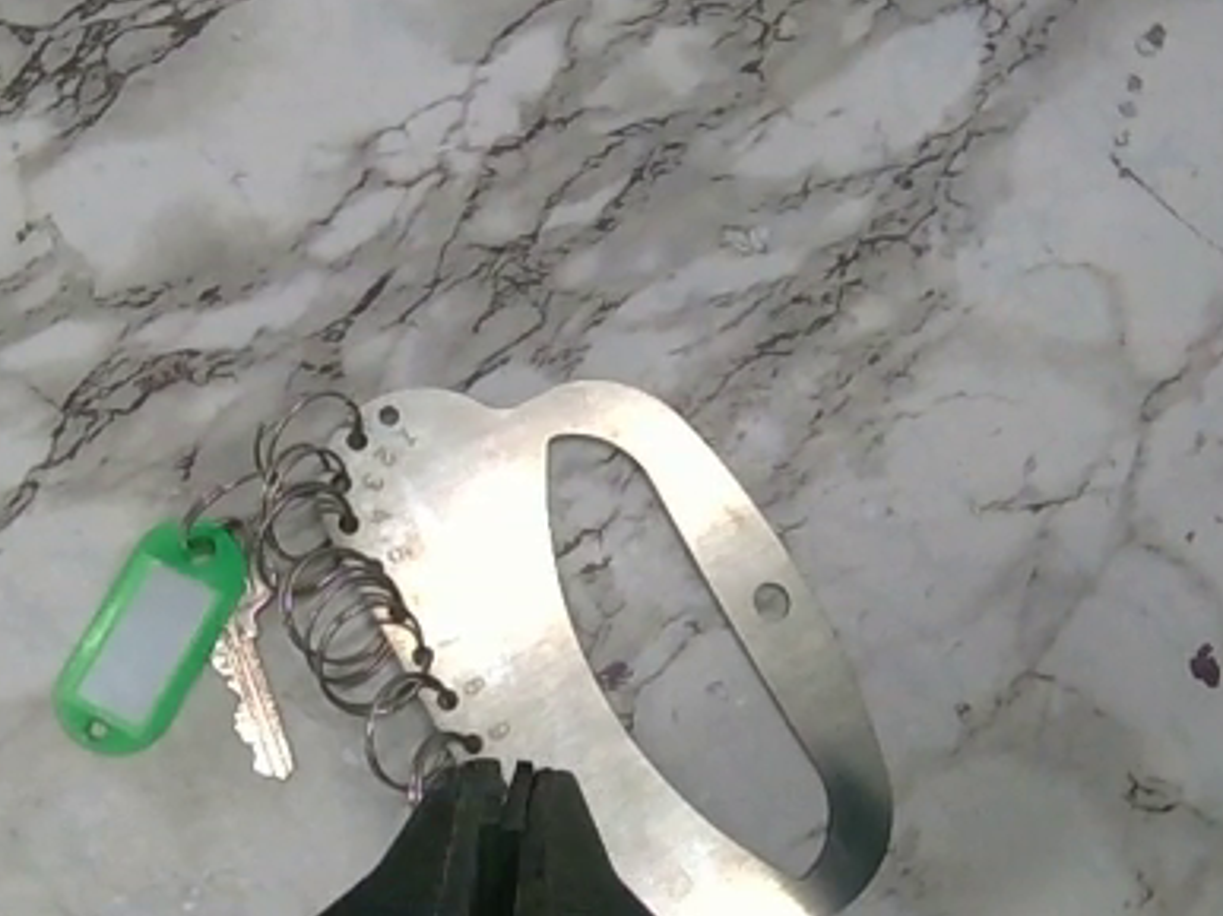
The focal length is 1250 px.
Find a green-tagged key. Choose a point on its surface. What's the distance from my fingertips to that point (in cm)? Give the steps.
Where the fingertips would meet: at (511, 797), depth: about 14.9 cm
Green-tagged key: at (147, 648), depth: about 24.1 cm
Ahead = object depth - fingertip depth = 24.1 - 14.9 = 9.2 cm
Right of the fingertips: about -7.5 cm
Down from the fingertips: about -1.7 cm
Total distance = sqrt(ahead^2 + right^2 + down^2) = sqrt(9.2^2 + (-7.5)^2 + (-1.7)^2) = 12.0 cm
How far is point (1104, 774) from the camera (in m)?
0.271
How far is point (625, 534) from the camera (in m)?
0.262
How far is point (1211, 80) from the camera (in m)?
0.306
